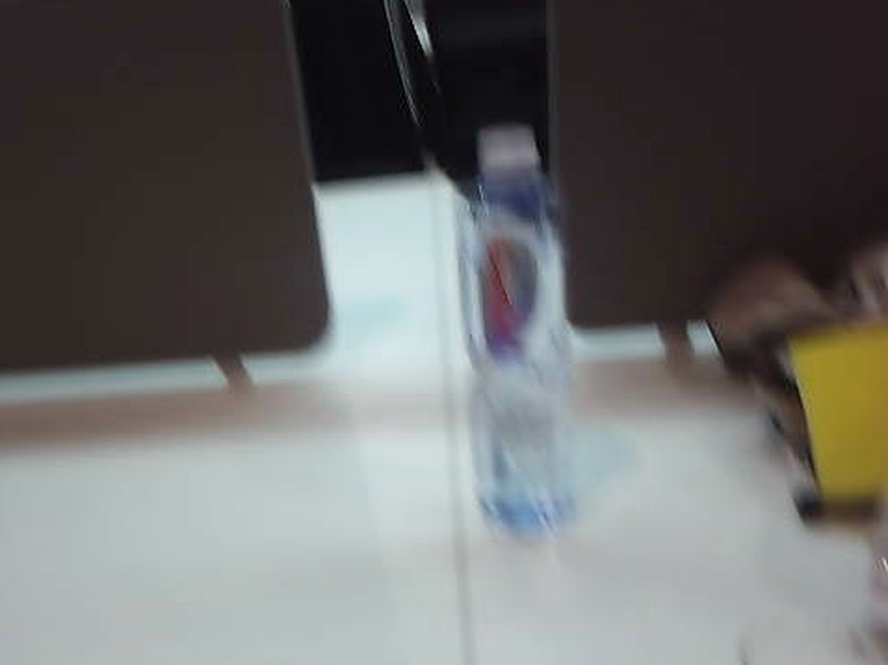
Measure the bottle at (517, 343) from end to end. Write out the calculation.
Actual size ~ 25.5 cm
Edge pixels: (505, 126), (529, 532)
Apparent size = sqrt((529 - 505)**2 + (532 - 126)**2) = 407 px
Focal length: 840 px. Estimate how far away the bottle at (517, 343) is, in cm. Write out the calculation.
Distance from the camera = focal length * actual size / apparent size = 840 * 25.5 / 407 = 52.6 cm
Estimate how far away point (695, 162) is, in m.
0.648
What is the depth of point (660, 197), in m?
0.664
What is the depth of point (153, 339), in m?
0.774
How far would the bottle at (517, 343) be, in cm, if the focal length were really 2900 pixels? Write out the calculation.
Distance from the camera = focal length * actual size / apparent size = 2900 * 25.5 / 407 = 181.7 cm
